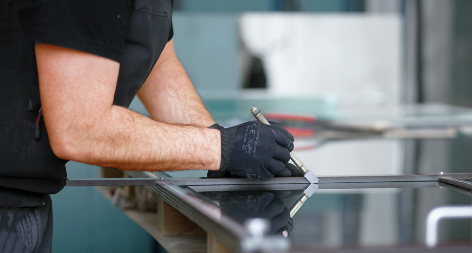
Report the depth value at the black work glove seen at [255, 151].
99.7 cm
